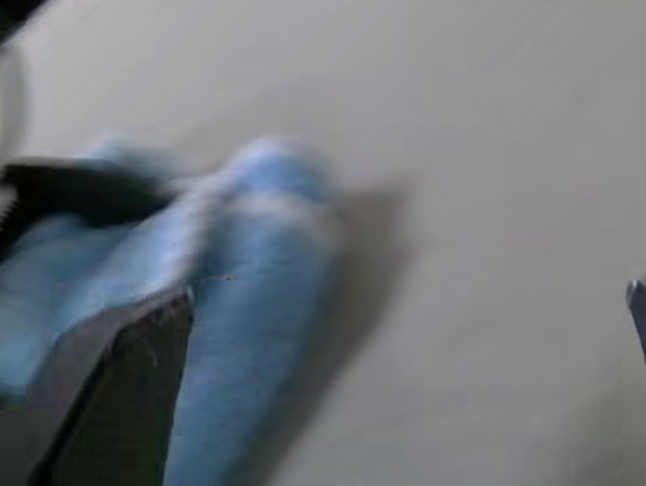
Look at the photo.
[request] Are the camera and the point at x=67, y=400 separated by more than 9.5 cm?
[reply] No.
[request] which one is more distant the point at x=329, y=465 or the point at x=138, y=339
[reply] Looks like the point at x=329, y=465.
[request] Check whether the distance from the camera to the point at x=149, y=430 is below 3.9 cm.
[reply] No.
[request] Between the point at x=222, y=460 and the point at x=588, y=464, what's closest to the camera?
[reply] That's the point at x=588, y=464.
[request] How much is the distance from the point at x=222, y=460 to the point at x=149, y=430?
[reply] Approximately 7.0 cm.
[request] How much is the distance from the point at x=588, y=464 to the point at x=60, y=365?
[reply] The distance is about 8.3 cm.
